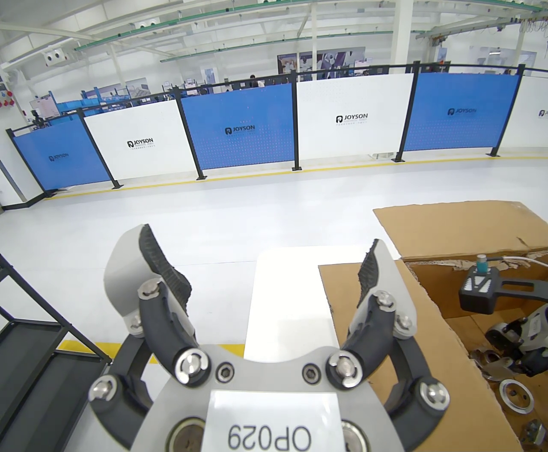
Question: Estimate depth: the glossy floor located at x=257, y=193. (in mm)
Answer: about 2487 millimeters

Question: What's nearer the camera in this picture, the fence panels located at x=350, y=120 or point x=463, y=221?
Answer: point x=463, y=221

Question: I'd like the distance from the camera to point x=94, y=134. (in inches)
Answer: about 107.7 inches

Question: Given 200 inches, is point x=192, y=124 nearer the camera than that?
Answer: yep

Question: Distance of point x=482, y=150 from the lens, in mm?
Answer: about 2882 millimeters

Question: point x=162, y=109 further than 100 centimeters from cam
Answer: yep

